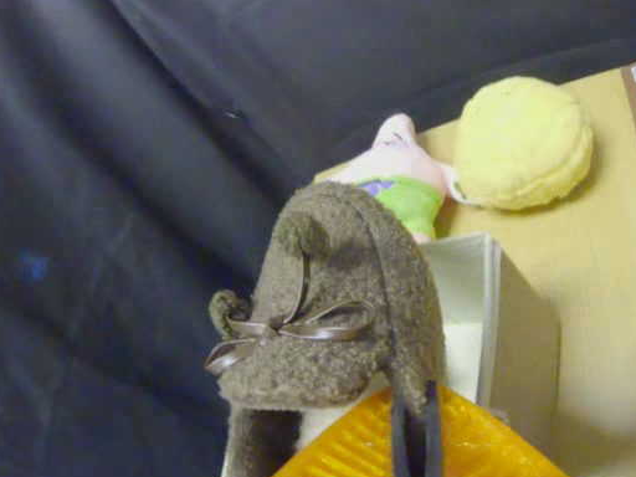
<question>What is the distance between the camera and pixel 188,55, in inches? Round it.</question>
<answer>Estimated at 28 in.</answer>
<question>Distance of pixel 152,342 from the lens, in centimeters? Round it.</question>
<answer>Its depth is about 74 cm.</answer>
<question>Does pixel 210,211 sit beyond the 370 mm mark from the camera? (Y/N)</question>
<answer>Y</answer>
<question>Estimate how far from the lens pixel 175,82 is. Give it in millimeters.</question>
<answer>About 756 mm.</answer>
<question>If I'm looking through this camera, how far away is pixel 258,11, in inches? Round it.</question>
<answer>25 in from the camera.</answer>
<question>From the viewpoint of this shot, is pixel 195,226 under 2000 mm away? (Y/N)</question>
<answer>Y</answer>
